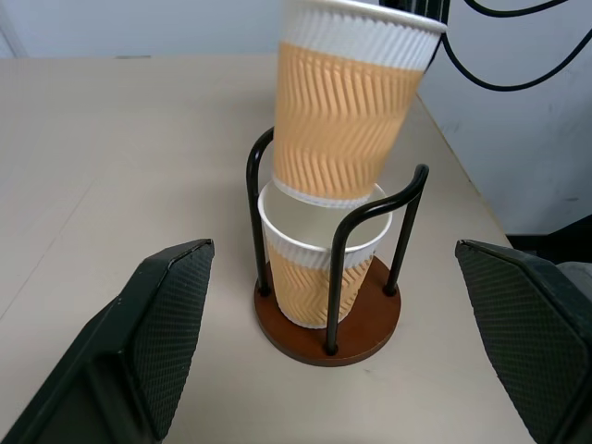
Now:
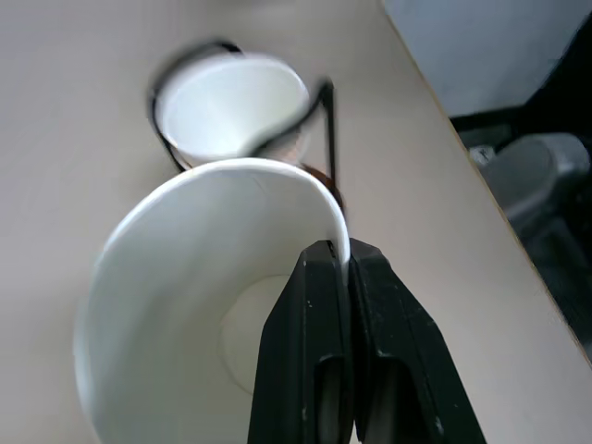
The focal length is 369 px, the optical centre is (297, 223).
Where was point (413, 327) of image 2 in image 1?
on the gripper
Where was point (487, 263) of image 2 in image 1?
hidden
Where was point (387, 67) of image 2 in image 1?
[442, 172]
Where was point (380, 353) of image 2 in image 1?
on the gripper
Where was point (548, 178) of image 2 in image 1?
out of view
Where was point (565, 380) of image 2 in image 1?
out of view
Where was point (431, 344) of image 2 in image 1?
on the gripper
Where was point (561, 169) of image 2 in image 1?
out of view
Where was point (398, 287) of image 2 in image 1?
on the gripper
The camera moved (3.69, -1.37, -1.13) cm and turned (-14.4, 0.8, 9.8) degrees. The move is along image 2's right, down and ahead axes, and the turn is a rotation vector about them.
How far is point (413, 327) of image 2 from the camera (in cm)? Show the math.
Same point in image 1: it moves with the camera, so can't triangulate
Depth by eye ≈ 6.3 cm
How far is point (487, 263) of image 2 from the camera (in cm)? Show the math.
Same point in image 1: hidden, so can't triangulate
Depth by eye ≈ 25.1 cm
